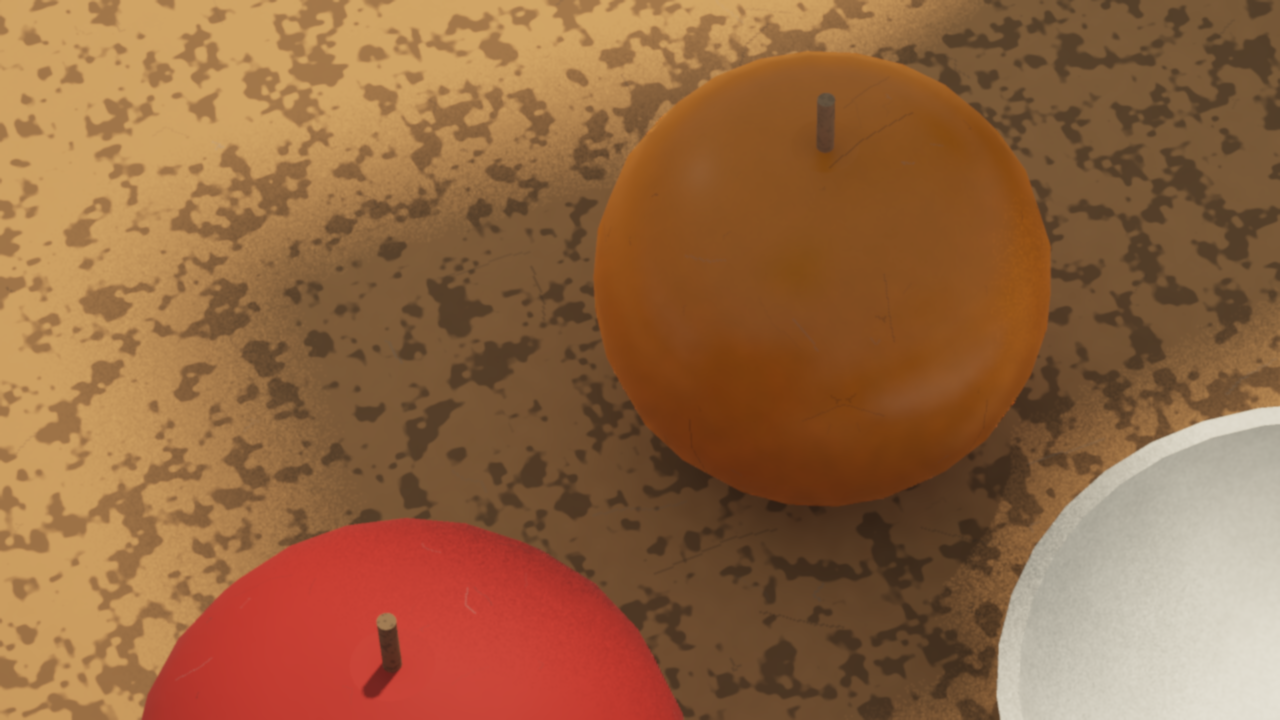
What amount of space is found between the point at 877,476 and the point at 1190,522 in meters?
0.05

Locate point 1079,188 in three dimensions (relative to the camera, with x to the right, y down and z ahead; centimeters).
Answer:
(7.0, -2.7, 62.6)

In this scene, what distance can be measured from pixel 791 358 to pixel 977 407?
0.102ft

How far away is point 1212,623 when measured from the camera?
1.873 feet

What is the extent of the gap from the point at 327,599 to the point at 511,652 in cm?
2.5

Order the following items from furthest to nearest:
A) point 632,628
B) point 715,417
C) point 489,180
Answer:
point 489,180
point 715,417
point 632,628

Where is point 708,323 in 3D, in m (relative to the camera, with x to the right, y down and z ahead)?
(0.010, -0.005, 0.550)

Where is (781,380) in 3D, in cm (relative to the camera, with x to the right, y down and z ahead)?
(2.0, 0.3, 54.9)

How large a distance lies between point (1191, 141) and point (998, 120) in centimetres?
3.1

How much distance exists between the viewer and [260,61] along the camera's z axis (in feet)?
2.12

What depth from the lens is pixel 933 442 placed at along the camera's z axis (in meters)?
0.56

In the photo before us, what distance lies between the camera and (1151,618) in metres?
0.57

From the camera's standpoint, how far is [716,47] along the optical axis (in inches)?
25.41

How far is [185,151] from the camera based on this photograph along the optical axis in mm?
635

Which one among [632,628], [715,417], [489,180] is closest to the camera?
[632,628]

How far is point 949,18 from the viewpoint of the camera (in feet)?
2.13

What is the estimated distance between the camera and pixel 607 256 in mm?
567

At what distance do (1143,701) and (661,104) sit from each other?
136 millimetres

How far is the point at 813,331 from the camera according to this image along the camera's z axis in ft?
1.79

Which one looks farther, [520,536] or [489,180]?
[489,180]

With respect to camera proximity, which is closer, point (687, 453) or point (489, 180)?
point (687, 453)
